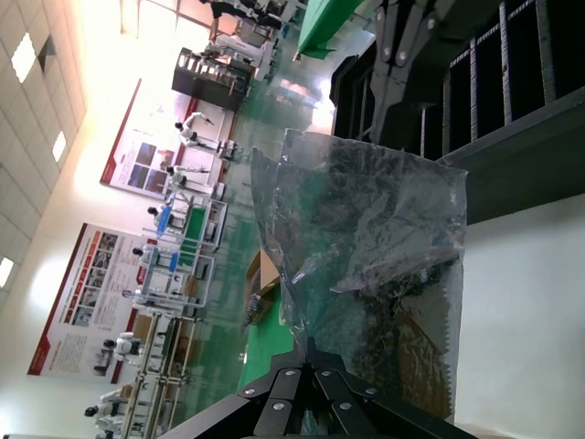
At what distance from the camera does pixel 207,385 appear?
about 4998 millimeters
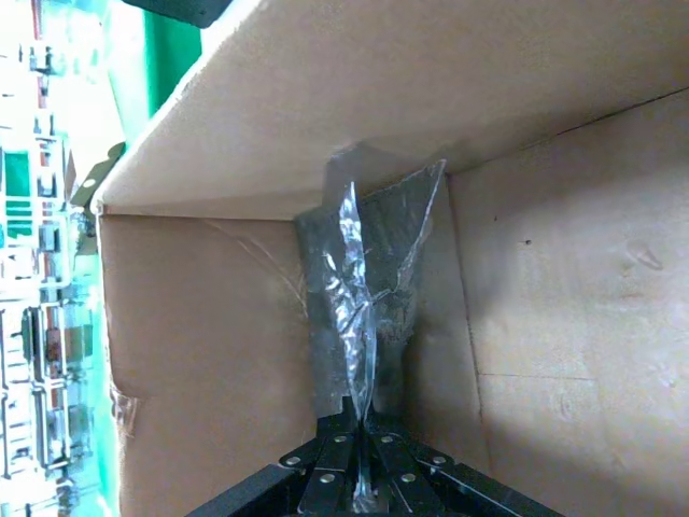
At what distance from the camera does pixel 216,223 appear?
about 274 millimeters
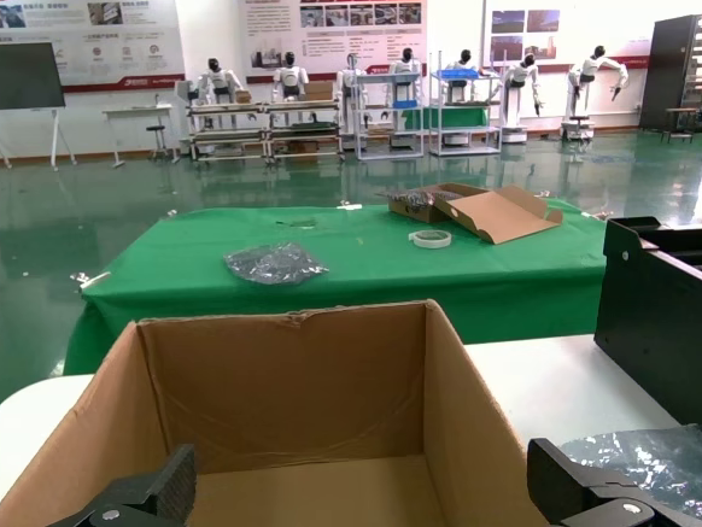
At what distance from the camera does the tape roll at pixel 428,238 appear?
about 1080 millimeters
